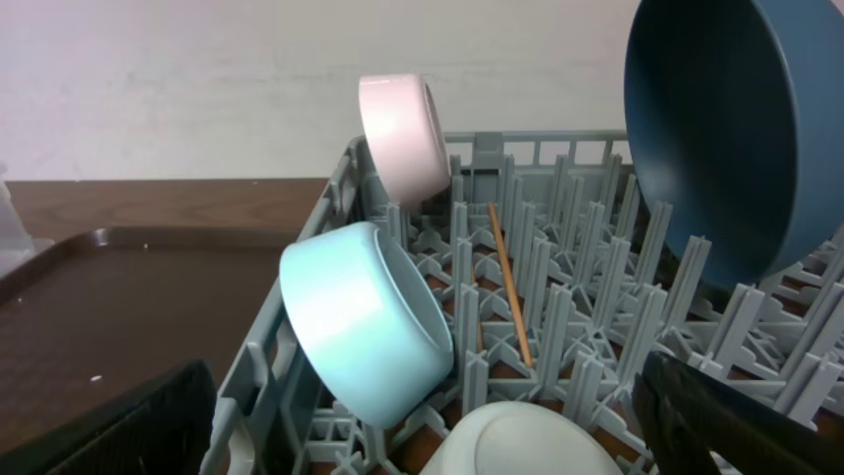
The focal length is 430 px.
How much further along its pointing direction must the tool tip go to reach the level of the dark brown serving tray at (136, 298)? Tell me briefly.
About 25.7 cm along the axis.
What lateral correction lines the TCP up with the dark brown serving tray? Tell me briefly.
It comes to 26.1 cm to the left.
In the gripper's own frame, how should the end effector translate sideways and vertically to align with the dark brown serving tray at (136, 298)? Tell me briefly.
You'd move 26.1 cm to the left and 14.4 cm down.
